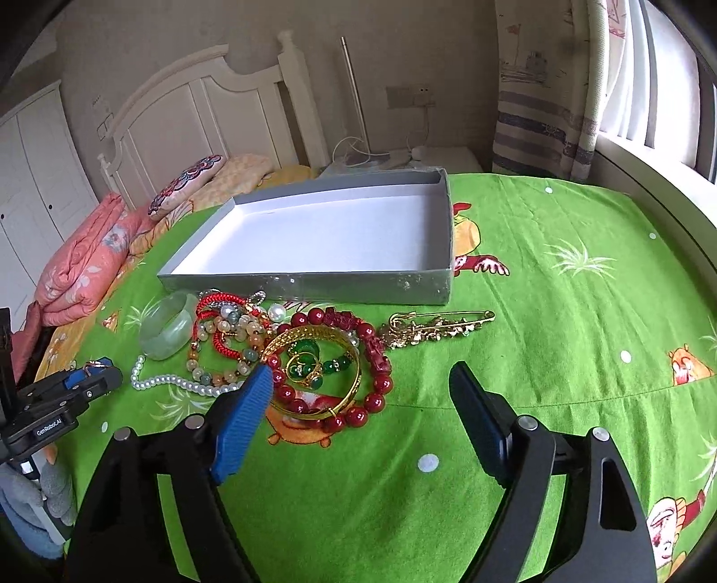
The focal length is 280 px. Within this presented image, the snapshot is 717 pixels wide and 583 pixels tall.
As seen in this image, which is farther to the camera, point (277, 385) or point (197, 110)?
point (197, 110)

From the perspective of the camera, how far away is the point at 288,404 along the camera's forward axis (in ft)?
0.47

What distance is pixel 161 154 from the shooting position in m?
0.99

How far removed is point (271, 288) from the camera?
0.671ft

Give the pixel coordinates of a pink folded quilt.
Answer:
[76,269]

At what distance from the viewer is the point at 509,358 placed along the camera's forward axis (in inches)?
5.62

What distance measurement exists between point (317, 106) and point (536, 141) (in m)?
0.75

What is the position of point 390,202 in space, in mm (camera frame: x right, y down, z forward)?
(32, -104, 290)

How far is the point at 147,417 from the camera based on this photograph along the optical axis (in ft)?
0.51

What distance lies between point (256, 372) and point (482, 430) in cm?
8.5

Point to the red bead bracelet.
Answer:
(371, 358)

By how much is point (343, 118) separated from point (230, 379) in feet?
3.25

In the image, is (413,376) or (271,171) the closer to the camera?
(413,376)

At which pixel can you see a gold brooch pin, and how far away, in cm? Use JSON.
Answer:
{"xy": [435, 329], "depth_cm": 16.3}

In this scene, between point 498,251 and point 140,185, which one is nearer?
point 498,251

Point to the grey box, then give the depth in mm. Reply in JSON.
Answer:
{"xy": [313, 280], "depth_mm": 187}

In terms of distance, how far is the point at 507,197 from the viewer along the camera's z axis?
266 millimetres

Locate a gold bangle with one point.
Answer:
(313, 371)

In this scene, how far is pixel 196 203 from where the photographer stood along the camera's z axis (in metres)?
0.74

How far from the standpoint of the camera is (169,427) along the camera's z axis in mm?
148

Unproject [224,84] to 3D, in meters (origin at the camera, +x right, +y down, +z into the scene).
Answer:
(-0.534, -0.832, 0.741)

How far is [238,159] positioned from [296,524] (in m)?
1.14
